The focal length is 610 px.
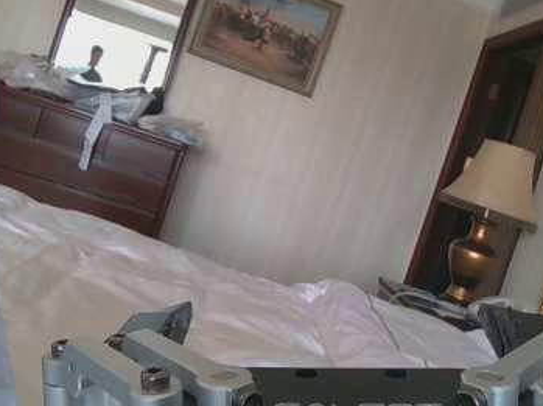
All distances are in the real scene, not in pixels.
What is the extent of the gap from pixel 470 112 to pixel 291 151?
1.177 m

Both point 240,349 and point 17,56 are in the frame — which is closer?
point 240,349

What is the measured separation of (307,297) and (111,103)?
1847 millimetres

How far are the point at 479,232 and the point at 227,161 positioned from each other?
68.43 inches

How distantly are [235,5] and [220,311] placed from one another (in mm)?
2801

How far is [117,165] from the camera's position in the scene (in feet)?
10.812

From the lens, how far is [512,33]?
3.475 m

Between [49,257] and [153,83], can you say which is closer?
[49,257]

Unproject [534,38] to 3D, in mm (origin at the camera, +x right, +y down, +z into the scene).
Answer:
(1461, -917, 3254)

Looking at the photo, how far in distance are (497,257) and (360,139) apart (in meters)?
1.435

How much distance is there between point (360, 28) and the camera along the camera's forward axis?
12.560ft

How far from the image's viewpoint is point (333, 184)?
12.876 ft

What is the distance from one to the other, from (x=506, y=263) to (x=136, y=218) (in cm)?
191.1

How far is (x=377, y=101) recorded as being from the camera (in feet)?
12.765

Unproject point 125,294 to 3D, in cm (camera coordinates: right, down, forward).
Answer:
(-29.2, 18.3, 125.1)

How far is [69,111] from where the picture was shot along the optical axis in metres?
3.242

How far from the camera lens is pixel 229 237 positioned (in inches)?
153.63

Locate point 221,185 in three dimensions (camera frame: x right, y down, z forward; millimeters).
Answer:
(-308, -111, 3860)

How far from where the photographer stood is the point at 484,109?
380.9 cm

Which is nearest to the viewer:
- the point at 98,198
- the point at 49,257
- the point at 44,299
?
the point at 44,299

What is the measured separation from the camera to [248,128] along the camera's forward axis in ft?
12.587

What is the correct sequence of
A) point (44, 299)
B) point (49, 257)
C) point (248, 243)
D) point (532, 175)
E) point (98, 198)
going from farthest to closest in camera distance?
point (248, 243)
point (98, 198)
point (532, 175)
point (49, 257)
point (44, 299)

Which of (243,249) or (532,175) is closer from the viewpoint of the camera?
(532,175)
